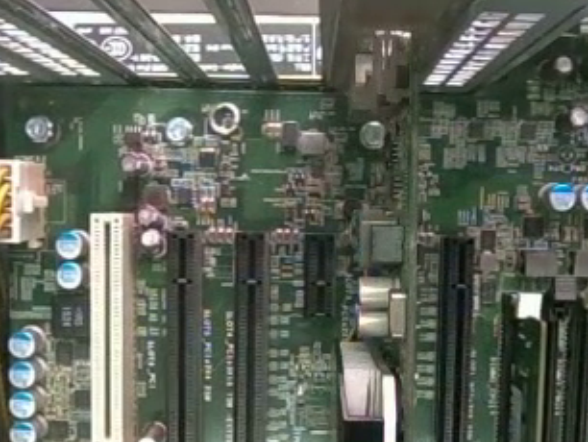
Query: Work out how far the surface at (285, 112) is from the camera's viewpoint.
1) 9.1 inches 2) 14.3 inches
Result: 1)
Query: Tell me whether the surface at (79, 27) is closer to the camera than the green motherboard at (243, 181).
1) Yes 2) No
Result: 1)
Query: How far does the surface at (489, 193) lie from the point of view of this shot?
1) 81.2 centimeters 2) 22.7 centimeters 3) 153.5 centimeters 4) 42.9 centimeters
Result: 2)
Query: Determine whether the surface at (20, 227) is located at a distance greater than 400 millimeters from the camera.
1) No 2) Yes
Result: 1)
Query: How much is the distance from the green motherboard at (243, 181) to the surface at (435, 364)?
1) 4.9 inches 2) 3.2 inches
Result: 2)
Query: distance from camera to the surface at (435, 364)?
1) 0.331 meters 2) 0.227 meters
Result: 2)
